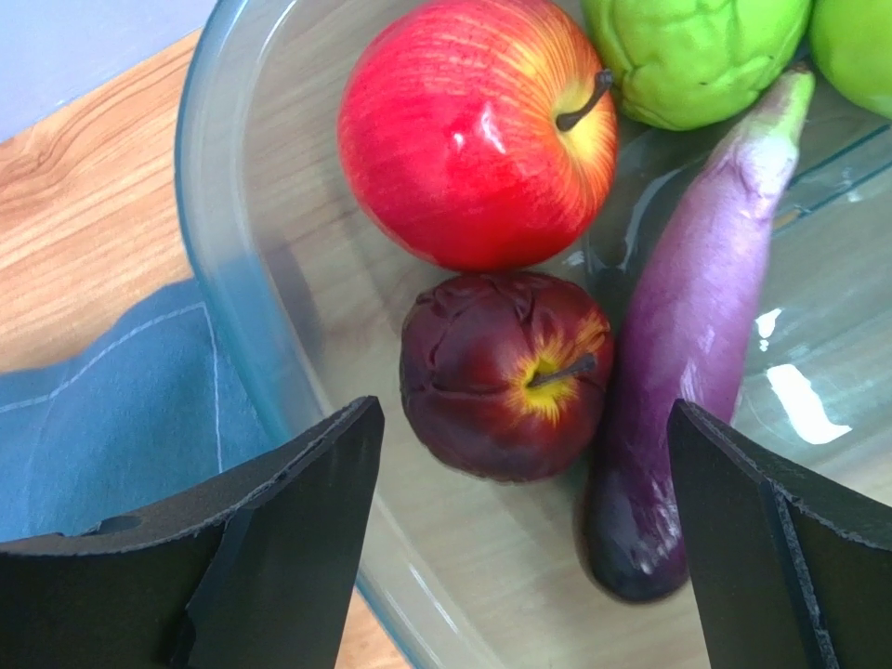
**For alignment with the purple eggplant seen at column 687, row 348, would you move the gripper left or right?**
Right.

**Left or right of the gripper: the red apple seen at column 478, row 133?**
Left.

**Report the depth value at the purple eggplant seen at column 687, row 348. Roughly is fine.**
Around 17 centimetres.

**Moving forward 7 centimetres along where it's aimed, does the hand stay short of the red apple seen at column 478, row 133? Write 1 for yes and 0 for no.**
0

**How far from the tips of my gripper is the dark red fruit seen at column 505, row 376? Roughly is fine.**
Around 1 centimetre.

